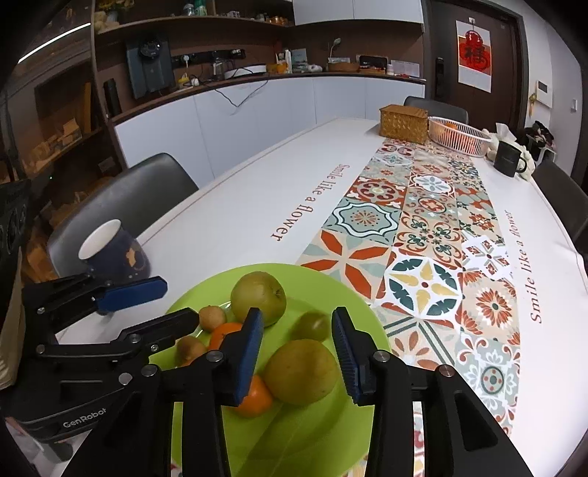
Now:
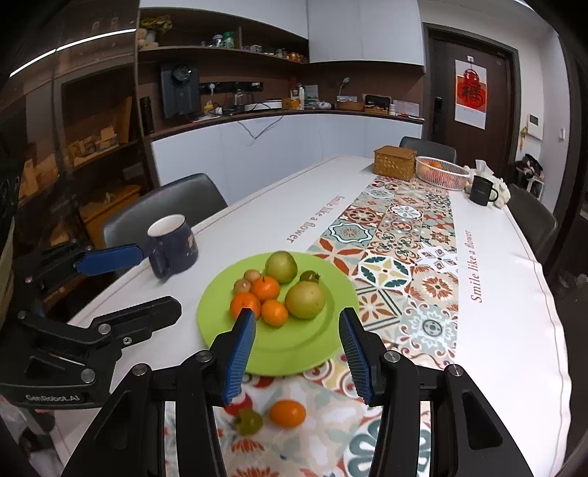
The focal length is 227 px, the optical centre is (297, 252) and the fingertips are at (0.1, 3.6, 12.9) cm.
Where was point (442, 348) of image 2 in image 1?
[501, 409]
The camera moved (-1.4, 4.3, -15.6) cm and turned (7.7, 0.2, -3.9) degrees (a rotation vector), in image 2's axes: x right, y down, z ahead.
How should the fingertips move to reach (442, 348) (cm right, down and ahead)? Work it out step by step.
Match in image 1: (501, 409)
Lens distortion: too large to triangulate
Estimated depth ≈ 23.7 cm
Right of the camera ≈ 19.3 cm
Down from the camera ≈ 12.7 cm
Offset = (right, down, depth) - fingertips = (19.3, 12.7, 23.7) - (0.1, 3.6, 12.9) = (19.2, 9.1, 10.8) cm
Would the fingertips close on that exact spot? no
